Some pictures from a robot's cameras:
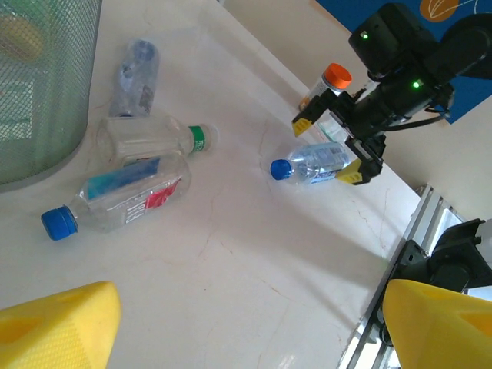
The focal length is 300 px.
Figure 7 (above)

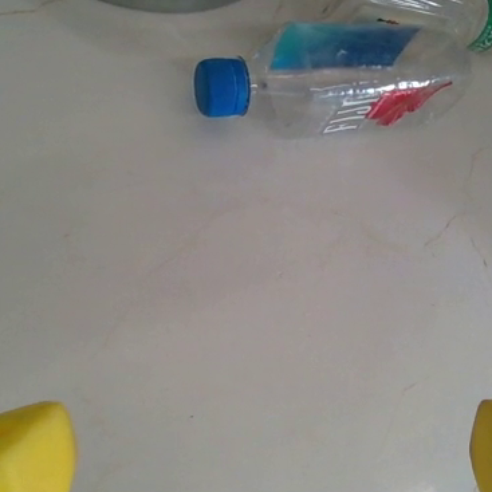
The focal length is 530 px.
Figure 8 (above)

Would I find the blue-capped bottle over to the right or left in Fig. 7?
left
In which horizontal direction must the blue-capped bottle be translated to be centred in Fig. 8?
left
